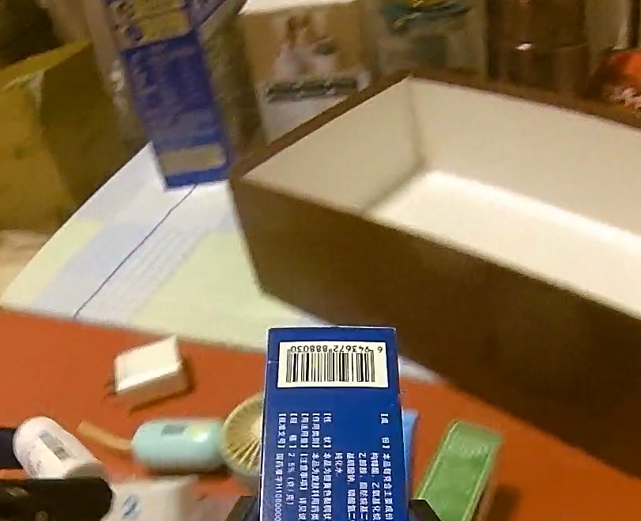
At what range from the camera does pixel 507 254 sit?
1.626 feet

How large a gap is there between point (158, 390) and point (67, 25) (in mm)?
1858

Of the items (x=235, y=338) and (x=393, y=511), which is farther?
(x=235, y=338)

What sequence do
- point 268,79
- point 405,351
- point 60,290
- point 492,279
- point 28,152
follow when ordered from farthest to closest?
1. point 28,152
2. point 268,79
3. point 60,290
4. point 405,351
5. point 492,279

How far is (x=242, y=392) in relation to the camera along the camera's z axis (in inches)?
16.61

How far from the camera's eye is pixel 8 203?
1.305 meters

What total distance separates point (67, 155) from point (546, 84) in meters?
1.063

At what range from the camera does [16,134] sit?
119.0 centimetres

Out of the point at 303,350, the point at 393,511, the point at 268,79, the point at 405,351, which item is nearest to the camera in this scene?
the point at 393,511

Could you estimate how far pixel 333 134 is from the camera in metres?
0.518

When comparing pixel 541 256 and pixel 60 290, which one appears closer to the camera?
pixel 541 256

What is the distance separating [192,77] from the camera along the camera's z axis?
0.600 meters

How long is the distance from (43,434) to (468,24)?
574 millimetres

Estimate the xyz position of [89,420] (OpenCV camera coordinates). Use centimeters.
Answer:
(-18.0, 11.8, 42.0)

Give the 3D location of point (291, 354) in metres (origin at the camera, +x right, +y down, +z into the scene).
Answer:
(-0.008, 0.024, 0.150)

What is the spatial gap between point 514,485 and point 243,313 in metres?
0.261

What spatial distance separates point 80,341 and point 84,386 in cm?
6.4

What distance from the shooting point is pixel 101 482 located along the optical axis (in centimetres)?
18.6

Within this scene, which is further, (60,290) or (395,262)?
(60,290)

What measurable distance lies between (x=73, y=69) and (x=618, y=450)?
1312 millimetres

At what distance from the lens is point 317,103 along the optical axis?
2.205ft

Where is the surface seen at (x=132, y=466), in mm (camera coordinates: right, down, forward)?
(-133, 140, 379)

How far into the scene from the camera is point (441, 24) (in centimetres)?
58.9
